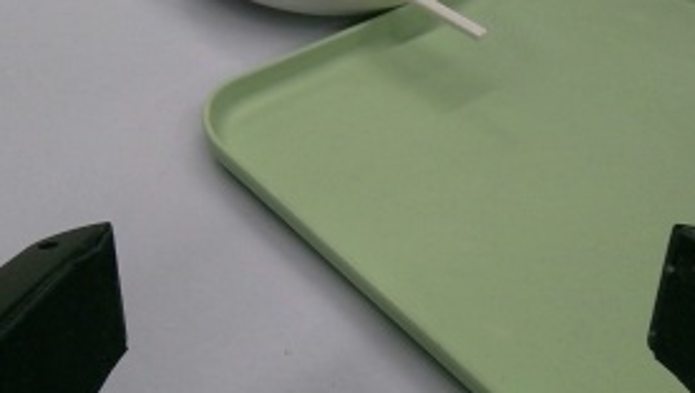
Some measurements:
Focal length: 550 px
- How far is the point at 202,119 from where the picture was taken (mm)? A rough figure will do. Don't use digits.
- two hundred twenty-one millimetres
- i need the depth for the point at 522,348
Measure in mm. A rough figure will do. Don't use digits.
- one hundred eighty-five millimetres
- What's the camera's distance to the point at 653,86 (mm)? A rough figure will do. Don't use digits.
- three hundred twenty millimetres
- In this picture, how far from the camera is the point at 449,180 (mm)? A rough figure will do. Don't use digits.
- two hundred thirty-eight millimetres
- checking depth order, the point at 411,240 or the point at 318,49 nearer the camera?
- the point at 411,240
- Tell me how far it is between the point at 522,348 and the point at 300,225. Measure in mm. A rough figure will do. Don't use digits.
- eighty-eight millimetres
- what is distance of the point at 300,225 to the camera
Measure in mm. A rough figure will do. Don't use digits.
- one hundred ninety-nine millimetres
